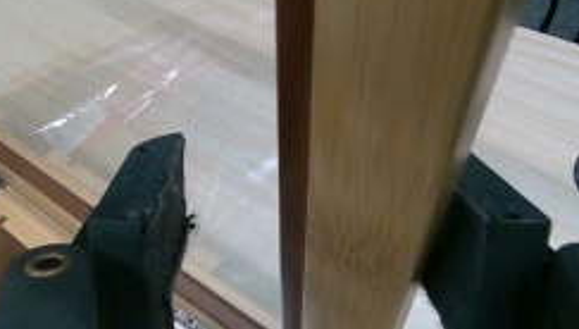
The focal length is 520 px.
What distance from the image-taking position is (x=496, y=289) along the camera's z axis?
0.074 meters

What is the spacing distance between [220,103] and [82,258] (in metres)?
0.258

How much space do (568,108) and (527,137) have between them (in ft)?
0.104

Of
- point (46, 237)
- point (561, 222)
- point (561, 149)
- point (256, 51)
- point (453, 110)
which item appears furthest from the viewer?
point (256, 51)

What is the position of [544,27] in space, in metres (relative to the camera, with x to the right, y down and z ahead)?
(0.564, -0.307, 1.184)

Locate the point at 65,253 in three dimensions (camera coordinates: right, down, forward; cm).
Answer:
(-2.9, 1.2, 6.6)

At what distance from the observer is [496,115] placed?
0.978ft

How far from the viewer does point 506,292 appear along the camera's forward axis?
0.075 metres

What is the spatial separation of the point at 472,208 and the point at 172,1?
34.9 cm

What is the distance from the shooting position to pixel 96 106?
1.071 ft

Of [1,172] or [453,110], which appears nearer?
[453,110]

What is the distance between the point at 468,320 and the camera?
76 mm

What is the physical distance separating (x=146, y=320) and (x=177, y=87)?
0.275 meters

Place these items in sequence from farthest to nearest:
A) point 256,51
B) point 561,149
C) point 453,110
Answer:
point 256,51 → point 561,149 → point 453,110

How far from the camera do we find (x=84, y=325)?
0.054 meters

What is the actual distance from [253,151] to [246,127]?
0.060 feet

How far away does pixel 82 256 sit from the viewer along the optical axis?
66 millimetres

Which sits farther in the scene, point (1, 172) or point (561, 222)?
point (561, 222)

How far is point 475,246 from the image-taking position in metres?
0.075

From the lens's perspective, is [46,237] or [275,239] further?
[275,239]

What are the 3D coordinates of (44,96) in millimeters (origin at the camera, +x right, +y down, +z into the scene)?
(-166, -46, 335)

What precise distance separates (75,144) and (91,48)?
86mm

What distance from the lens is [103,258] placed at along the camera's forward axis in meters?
0.069
